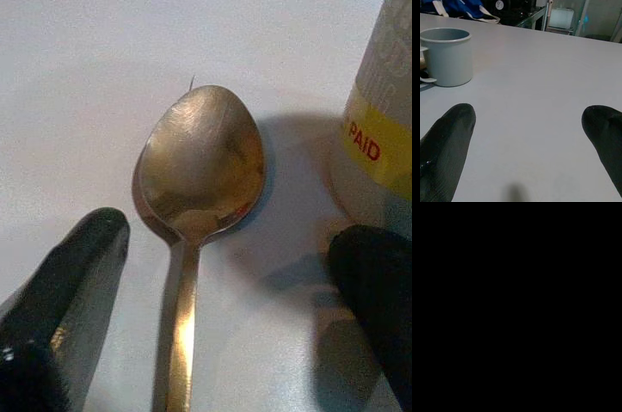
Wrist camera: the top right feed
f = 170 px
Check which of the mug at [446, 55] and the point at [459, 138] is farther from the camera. The mug at [446, 55]
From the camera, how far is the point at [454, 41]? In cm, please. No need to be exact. Approximately 25 centimetres
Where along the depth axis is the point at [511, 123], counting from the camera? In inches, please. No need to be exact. Approximately 9 inches
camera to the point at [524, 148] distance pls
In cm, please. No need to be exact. Approximately 20 centimetres
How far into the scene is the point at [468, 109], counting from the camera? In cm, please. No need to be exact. Approximately 9 centimetres
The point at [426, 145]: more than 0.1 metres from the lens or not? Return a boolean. False
